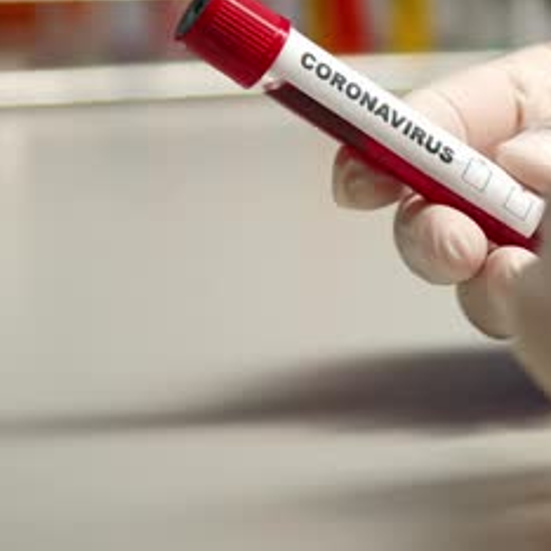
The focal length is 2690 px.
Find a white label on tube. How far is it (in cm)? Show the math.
Location: (406, 133)
Edge pixels: (283, 50), (538, 220)
Size in the image = sqrt((538 - 283)**2 + (220 - 50)**2) = 306 px
Physical size ~ 7.2 cm
Depth = focal length * physical size / size in the image = 2690 * 7.2 / 306 = 63.3 cm
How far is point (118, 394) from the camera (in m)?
0.689
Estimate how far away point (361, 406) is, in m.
0.672
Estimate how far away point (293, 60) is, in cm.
63.7
